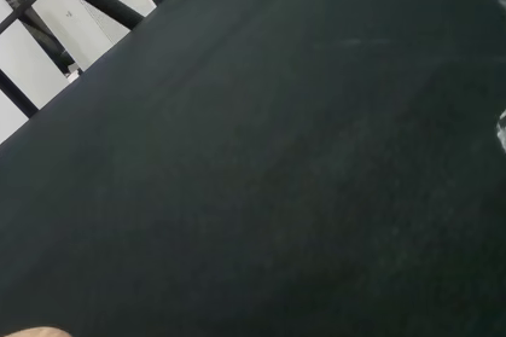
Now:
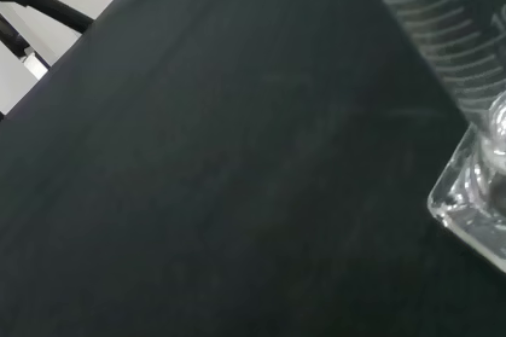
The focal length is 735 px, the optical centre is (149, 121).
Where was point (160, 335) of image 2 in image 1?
[206, 290]
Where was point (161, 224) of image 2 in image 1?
[210, 186]
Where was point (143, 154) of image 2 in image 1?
[192, 124]
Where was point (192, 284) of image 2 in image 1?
[246, 240]
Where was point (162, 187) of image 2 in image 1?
[213, 153]
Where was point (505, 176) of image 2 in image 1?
out of view
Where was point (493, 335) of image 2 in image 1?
out of view
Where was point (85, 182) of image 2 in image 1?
[127, 154]
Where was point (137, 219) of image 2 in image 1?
[183, 183]
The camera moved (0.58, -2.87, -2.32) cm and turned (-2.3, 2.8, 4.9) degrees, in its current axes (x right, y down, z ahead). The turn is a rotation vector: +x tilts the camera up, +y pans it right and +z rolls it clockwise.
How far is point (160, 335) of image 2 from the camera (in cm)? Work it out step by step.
Match in image 1: (206, 290)
Lens distortion: small
With the camera's turn undone = (206, 290) rotated by (2.3, -2.8, -4.9) degrees = (182, 255)
Shift in y = 255 − 335 = -80 px
Pixels from centre = 255 − 121 = 134 px
Depth = (focal length × move down − pixels from centre × move ahead) / shift = (735 × (-2.87) − 134 × (-2.32)) / (-80) = (-2109.45 − (-310.88)) / (-80) = -1798.57 / (-80) = 22.5 cm
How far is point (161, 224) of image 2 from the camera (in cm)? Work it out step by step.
Match in image 1: (210, 186)
Lens distortion: small
With the camera's turn undone = (210, 186) rotated by (2.3, -2.8, -4.9) degrees = (178, 152)
Shift in y = 152 − 224 = -72 px
Pixels from centre = 152 − 121 = 31 px
Depth = (focal length × move down − pixels from centre × move ahead) / shift = (735 × (-2.87) − 31 × (-2.32)) / (-72) = (-2109.45 − (-71.92)) / (-72) = -2037.53 / (-72) = 28.3 cm
